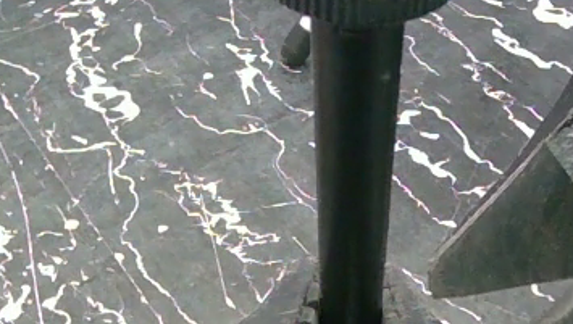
### Looking at this photo, what's the depth of pixel (346,100)? Use inches. Answer in JSON.
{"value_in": 3.0}

### depth check: pixel (217,94) vs pixel (221,220), which is farther
Answer in JSON.
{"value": "pixel (217,94)"}

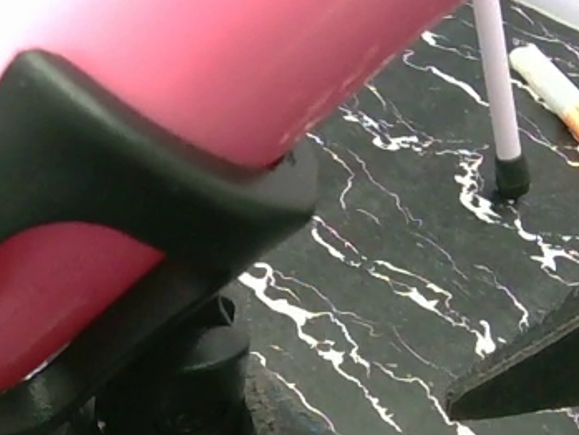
### Looking at this photo, what's the depth of pixel (80,128)? Use inches. Answer in JSON.
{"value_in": 2.5}

### depth check: pixel (525,188) vs pixel (171,342), which is farther
Answer in JSON.
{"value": "pixel (525,188)"}

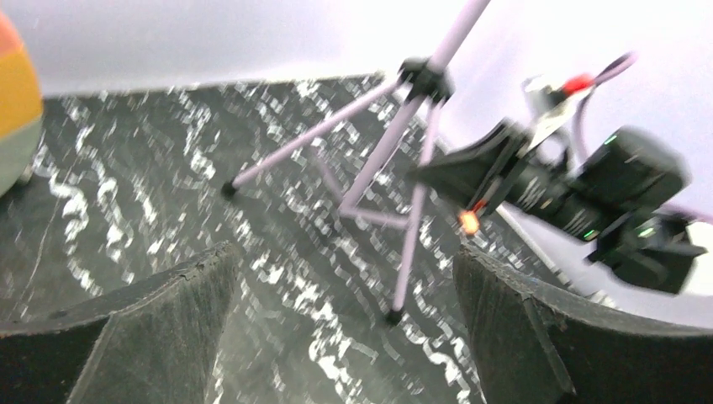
### Looking at this photo, what's the depth of pixel (582,49)? Use inches. Answer in JSON.
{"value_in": 25.4}

### depth check: pixel (439,252) vs pixel (463,375), which is farther
Answer in JSON.
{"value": "pixel (439,252)"}

